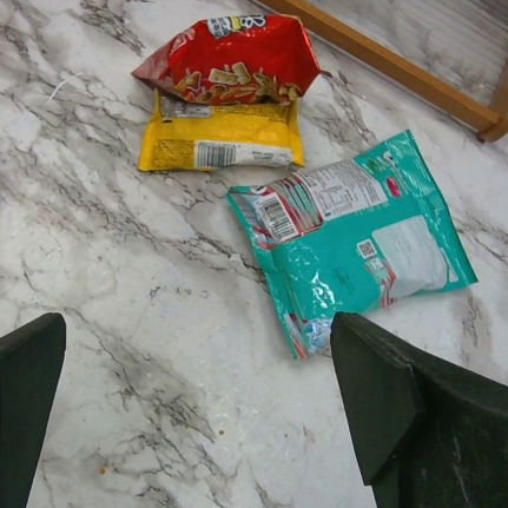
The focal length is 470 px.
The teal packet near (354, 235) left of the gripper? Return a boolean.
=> False
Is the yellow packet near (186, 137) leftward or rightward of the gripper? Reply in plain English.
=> The answer is left.
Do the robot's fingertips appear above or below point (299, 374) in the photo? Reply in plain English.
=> The robot's fingertips appear above point (299, 374) in the photo.
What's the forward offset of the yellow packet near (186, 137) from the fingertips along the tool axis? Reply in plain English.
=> 21.2 cm ahead.
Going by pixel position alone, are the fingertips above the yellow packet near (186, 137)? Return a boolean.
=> False.
